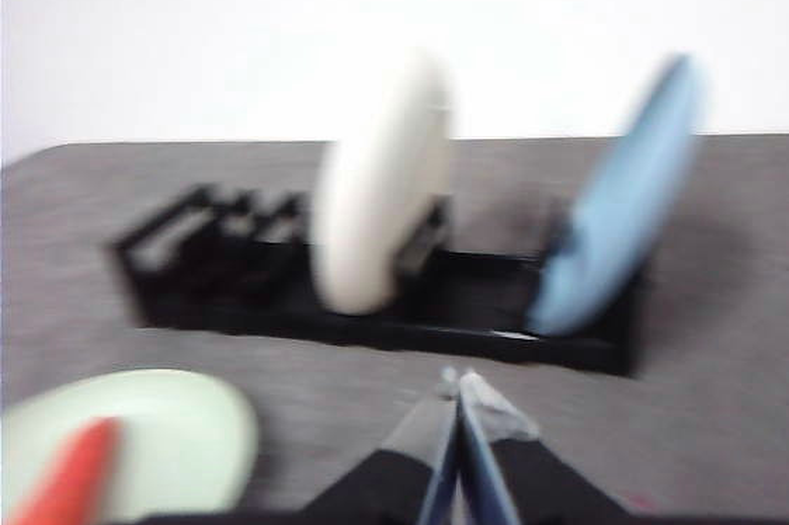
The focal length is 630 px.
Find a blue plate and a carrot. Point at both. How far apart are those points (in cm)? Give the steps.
Blue plate: at (625, 201), depth ≈ 34.2 cm
Carrot: at (51, 520), depth ≈ 32.9 cm
Offset across the image ≈ 34.5 cm
Depth offset = 34.2 - 32.9 = 1.3 cm
Distance = sqrt(offset across the image^2 + depth offset^2) = sqrt(34.5^2 + 1.3^2) = 34.5 cm
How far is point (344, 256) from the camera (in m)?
0.409
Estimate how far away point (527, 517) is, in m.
0.079
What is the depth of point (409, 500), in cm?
8.3
